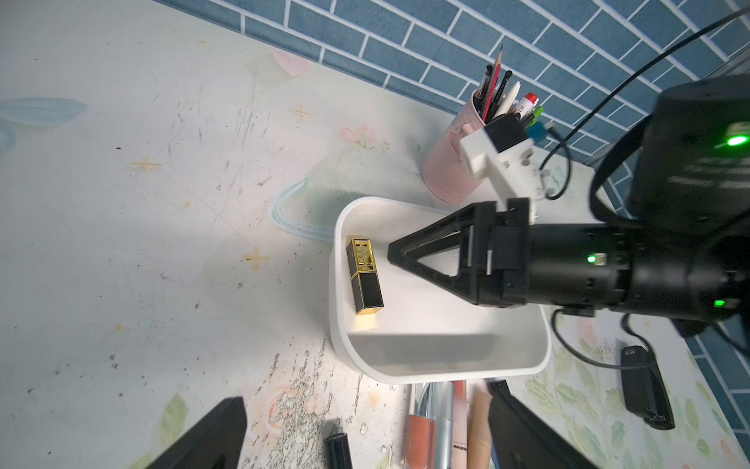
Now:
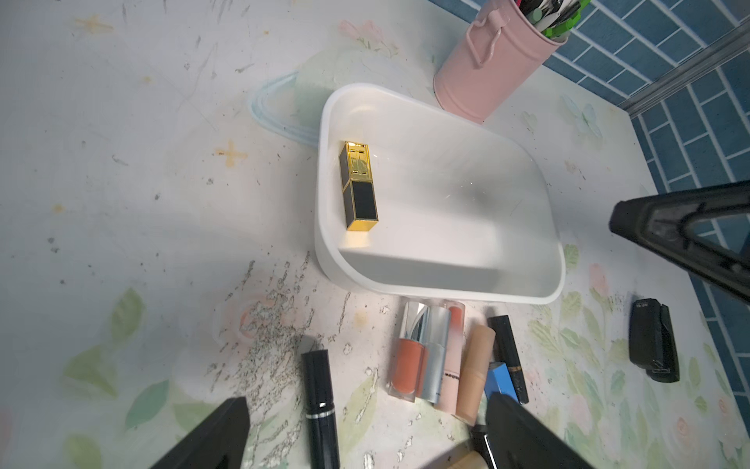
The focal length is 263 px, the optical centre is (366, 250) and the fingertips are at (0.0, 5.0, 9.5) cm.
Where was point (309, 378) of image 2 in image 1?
[333, 464]
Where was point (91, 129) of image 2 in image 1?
[143, 253]
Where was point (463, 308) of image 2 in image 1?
[465, 381]
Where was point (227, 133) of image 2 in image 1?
[252, 240]
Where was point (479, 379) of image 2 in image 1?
[485, 448]
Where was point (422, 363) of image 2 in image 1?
[432, 438]
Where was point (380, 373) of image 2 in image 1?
[394, 450]
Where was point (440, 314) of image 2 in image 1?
[444, 386]
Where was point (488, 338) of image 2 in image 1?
[489, 404]
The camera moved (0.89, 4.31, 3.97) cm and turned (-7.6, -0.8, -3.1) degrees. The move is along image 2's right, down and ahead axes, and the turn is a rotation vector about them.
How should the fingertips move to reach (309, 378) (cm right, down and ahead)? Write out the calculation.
In image 1: (333, 464)
Lens distortion: small, but non-square pixels can throw off triangulation
Estimated depth ~ 18.6 cm
Right of the camera ~ -4.0 cm
Down from the camera ~ 8.4 cm
Offset = (right, down, depth) - fingertips = (-4.0, 8.4, 18.6) - (0.0, 5.0, 9.5) = (-4.0, 3.4, 9.1) cm
Between the fingers? no
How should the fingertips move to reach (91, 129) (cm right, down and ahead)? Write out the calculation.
In image 1: (143, 253)
Lens distortion: small, but non-square pixels can throw off triangulation
Estimated depth ~ 18.7 cm
Right of the camera ~ -19.6 cm
Down from the camera ~ -8.2 cm
Offset = (right, down, depth) - fingertips = (-19.6, -8.2, 18.7) - (0.0, 5.0, 9.5) = (-19.6, -13.2, 9.2) cm
Between the fingers? no
